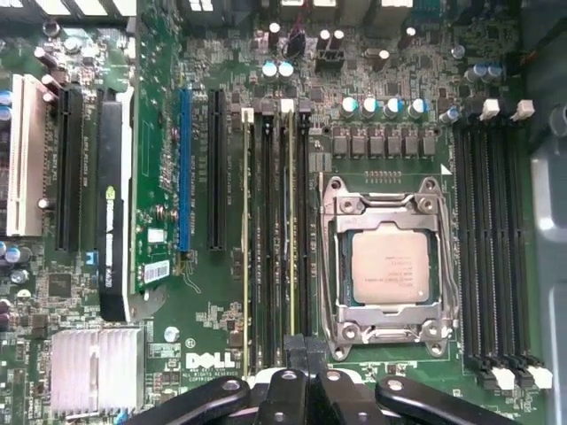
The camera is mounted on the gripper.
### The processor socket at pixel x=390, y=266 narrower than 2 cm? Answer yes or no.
no

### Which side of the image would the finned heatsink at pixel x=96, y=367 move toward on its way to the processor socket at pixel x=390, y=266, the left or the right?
right

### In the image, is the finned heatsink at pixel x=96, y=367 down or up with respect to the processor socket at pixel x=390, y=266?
down

